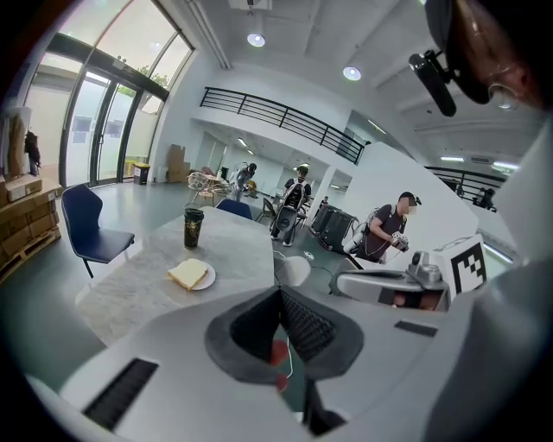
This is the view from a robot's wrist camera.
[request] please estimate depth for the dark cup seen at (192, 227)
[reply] 0.52m
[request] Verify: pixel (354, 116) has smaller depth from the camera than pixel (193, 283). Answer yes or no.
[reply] No
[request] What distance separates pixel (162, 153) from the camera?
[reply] 2.73m
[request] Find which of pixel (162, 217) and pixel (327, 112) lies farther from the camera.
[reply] Pixel (327, 112)
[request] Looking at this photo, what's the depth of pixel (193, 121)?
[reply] 3.25m
